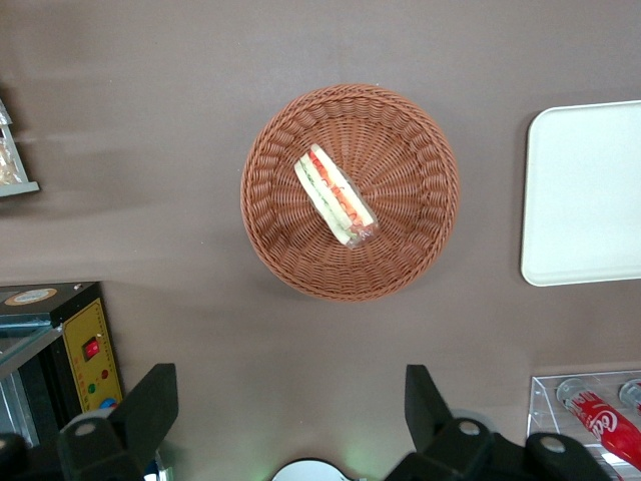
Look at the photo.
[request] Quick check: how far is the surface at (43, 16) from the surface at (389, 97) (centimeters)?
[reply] Around 46.6 cm.
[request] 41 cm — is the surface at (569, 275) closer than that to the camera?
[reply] no
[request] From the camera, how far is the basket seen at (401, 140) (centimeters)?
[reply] It's roughly 54.1 cm from the lens.
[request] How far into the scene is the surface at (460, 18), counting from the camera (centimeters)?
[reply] Roughly 51.3 cm from the viewpoint.
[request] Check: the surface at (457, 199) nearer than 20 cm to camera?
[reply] no
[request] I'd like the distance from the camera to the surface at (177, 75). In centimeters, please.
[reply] Roughly 53.0 cm from the viewpoint.
